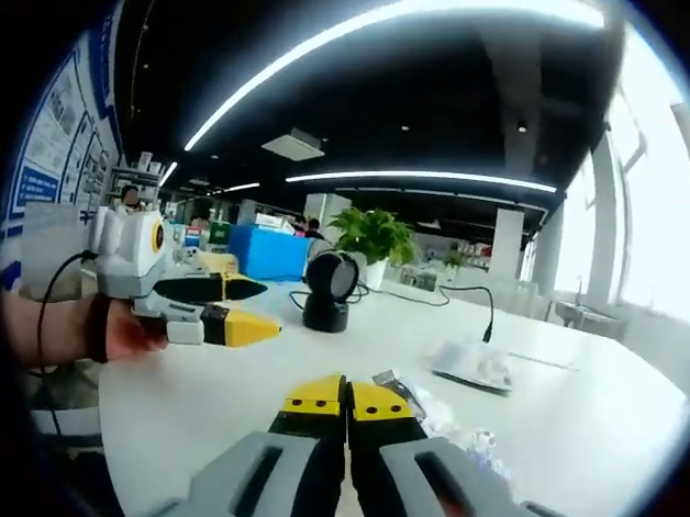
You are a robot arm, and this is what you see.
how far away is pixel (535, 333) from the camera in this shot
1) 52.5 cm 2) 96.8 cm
1
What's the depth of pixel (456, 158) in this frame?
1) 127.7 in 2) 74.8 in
1
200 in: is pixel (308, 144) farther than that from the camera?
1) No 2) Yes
1
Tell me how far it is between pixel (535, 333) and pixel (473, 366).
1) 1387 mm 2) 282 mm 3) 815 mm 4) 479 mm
4
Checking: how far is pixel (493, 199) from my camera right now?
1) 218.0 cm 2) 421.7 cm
2
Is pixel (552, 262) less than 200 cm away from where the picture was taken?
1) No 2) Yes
1
